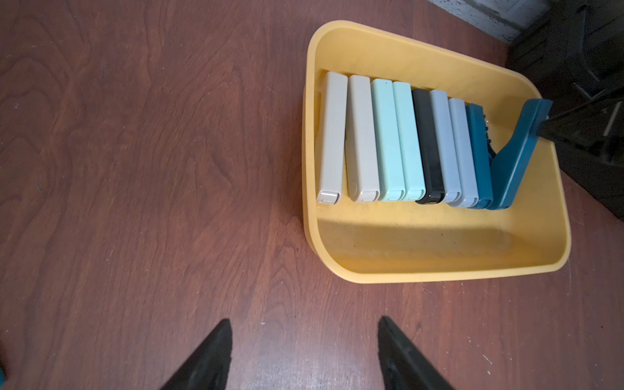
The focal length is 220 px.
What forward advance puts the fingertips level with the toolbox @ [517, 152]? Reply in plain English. 21.2 cm forward.
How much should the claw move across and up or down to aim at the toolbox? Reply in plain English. I'd say 26.8 cm to the right and 1.0 cm up.
